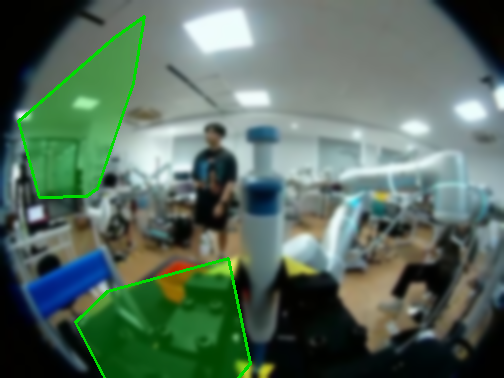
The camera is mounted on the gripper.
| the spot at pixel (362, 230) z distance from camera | 11 ft |
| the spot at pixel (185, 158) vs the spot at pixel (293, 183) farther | the spot at pixel (185, 158) |
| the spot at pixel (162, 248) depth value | 7 ft |
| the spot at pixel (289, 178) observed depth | 6 ft |
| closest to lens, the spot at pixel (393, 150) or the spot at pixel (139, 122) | the spot at pixel (139, 122) |
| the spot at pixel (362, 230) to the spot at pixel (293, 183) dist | 9 ft |
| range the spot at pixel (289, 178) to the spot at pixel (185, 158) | 16 ft |
